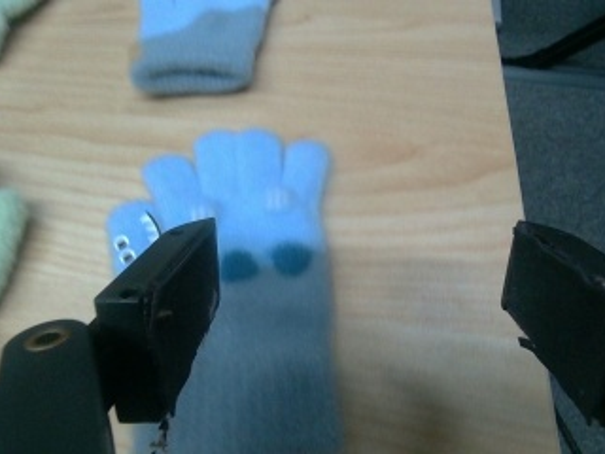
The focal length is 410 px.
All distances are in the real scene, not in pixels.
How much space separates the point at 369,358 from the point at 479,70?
16.2 centimetres

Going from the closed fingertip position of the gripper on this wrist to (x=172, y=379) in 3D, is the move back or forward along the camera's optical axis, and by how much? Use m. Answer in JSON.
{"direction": "back", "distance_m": 0.037}

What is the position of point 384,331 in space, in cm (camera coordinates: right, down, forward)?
(2.8, 3.5, 13.7)

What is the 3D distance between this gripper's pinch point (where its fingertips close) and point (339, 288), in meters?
0.04

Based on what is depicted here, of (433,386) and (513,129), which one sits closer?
(433,386)

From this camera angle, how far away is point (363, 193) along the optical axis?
6.65 inches

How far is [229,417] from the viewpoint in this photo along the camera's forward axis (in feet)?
0.36

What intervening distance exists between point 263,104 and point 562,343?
166 mm

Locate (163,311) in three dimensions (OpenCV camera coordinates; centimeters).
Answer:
(-2.4, 1.5, 7.2)

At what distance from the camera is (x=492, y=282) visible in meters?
0.14

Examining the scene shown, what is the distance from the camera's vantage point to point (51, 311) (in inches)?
5.83

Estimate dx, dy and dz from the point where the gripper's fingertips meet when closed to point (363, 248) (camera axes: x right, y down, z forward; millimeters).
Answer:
(9, 2, 43)

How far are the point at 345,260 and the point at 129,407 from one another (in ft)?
0.31

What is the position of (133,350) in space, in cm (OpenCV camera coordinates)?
(-2.8, 2.0, 6.9)

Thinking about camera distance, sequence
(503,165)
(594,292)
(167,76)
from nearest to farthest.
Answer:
(594,292), (503,165), (167,76)

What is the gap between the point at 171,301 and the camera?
0.246ft

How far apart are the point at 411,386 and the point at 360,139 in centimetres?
10.8

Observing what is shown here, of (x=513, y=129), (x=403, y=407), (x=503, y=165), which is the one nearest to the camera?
(x=403, y=407)

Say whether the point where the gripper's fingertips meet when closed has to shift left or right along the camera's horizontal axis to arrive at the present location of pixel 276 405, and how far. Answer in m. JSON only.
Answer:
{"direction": "left", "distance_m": 0.021}

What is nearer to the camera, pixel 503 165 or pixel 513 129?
pixel 503 165

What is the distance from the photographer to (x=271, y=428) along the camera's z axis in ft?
0.36

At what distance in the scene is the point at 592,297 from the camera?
0.07 meters

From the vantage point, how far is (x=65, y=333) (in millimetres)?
65

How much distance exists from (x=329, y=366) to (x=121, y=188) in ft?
0.38

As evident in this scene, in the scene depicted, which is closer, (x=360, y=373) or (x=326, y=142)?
(x=360, y=373)

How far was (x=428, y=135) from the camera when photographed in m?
0.19

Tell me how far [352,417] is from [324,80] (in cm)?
15.9
